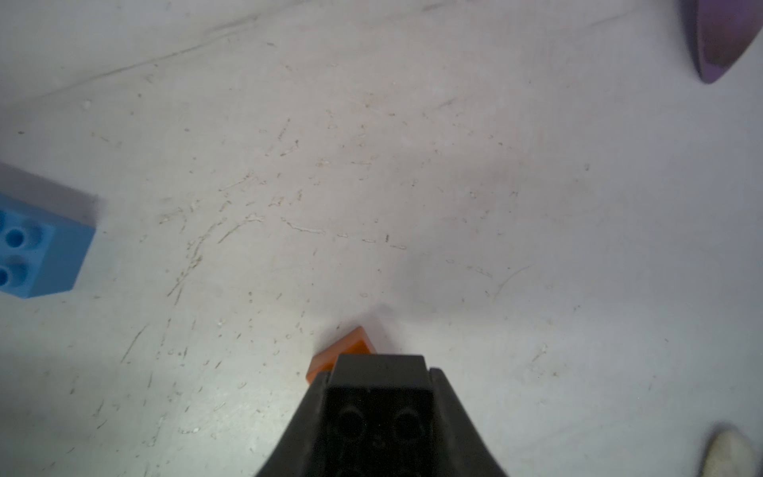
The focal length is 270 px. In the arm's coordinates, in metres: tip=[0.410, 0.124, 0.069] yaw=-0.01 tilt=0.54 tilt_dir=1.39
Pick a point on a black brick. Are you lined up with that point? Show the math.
Black brick: at (380, 408)
Spot straight below the gripper: (378, 386)
Gap right in the picture ≈ -0.001 m
Gap up in the picture ≈ 0.001 m
Picture right, in the arm's axes = (cos(yaw), sin(yaw)) = (cos(-0.01), sin(-0.01)) = (1.000, -0.010)
Picture up, in the arm's axes = (-sin(yaw), cos(yaw)) = (0.010, 1.000)
Move = gap right × picture right + gap up × picture up = -0.001 × (1.000, -0.010) + 0.001 × (0.010, 1.000) = (-0.001, 0.001) m
Goal = tip + move = (0.410, 0.124) + (-0.001, 0.001) = (0.409, 0.125) m
Length of the move = √((-0.001)² + 0.001²) = 0.001 m
Lined up (within 0.02 m)? 0.001 < 0.02, so yes
